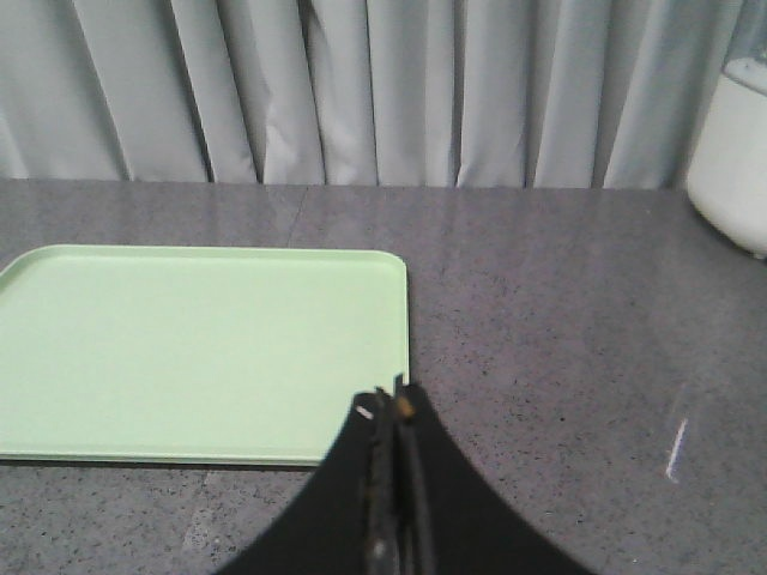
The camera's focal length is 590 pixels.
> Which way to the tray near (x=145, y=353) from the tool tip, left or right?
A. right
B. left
B
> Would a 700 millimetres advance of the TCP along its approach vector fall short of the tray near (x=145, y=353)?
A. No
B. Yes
A
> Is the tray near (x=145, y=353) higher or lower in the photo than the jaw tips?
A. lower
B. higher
B
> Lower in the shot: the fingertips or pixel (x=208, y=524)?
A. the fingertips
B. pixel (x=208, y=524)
B
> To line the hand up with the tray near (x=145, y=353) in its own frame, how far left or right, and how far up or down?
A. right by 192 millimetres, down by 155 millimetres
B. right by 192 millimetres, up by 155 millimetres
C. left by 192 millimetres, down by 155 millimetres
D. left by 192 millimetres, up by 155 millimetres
C
